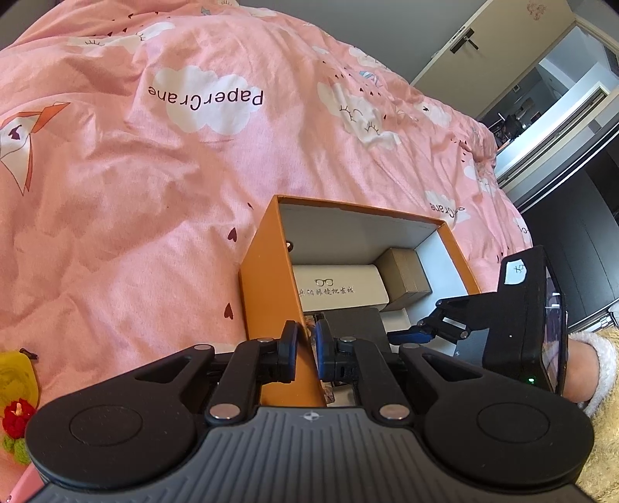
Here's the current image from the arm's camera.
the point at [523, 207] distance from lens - 67.9 inches
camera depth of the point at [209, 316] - 9.4 inches
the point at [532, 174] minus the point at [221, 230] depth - 53.1 inches
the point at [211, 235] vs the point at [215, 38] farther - the point at [215, 38]
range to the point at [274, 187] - 14.4 inches
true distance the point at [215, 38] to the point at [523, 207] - 88.2 inches
